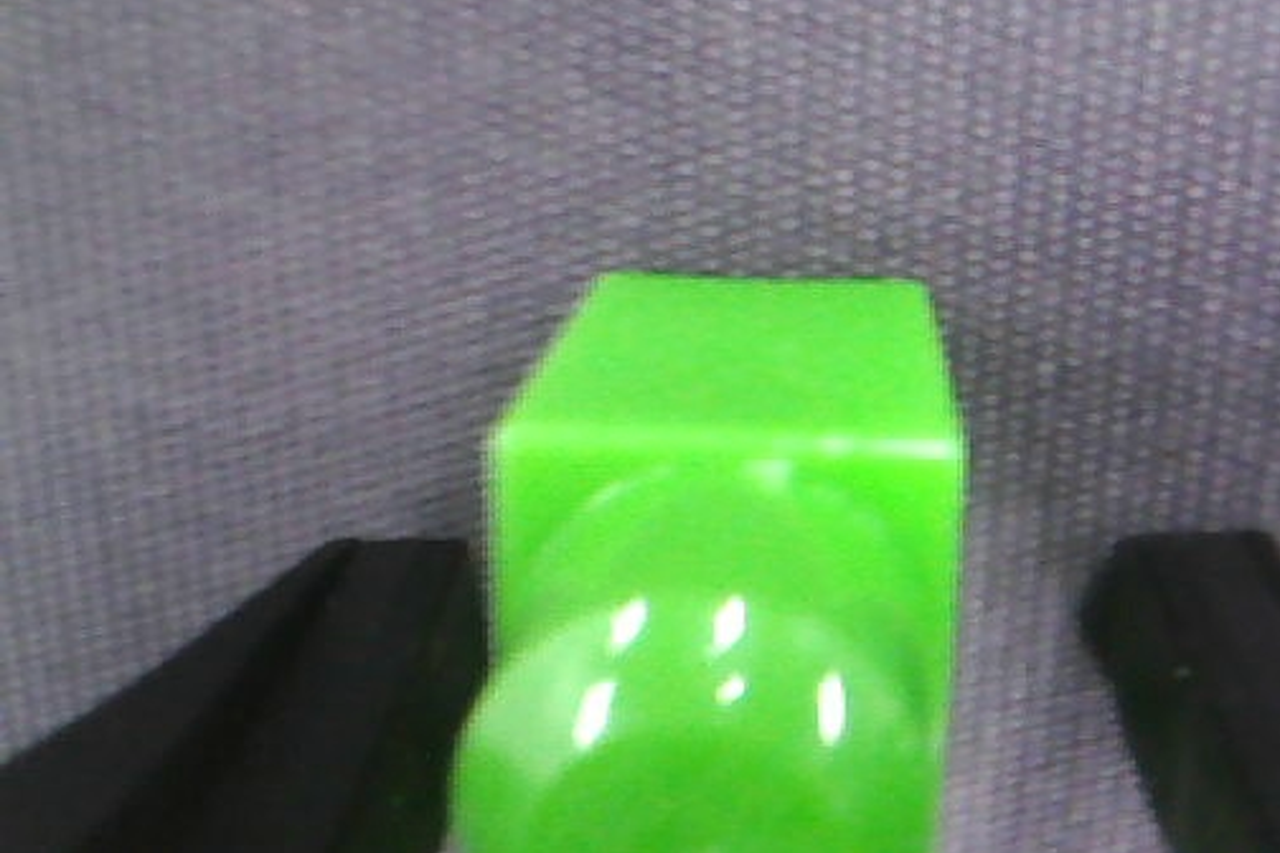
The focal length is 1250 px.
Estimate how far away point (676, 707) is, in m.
0.072
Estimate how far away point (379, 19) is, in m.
0.109
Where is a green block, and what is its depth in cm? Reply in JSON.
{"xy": [735, 407], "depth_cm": 8.7}
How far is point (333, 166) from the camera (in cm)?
11.3
